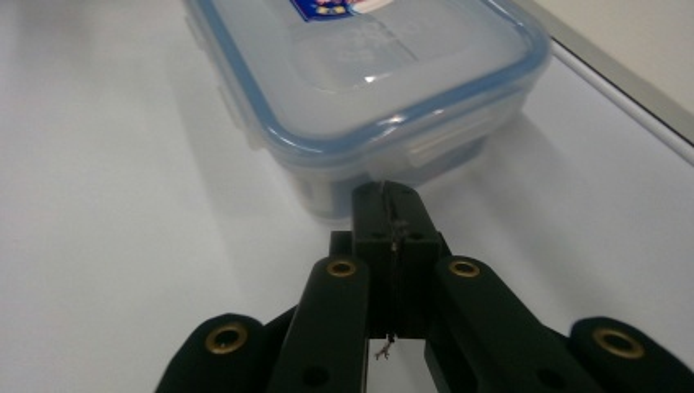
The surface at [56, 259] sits 0.12m from the camera.
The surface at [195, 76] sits 0.17m from the camera.
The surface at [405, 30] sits 0.11m from the camera.
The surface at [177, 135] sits 0.15m from the camera.
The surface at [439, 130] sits 0.10m from the camera.
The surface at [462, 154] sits 0.14m from the camera.
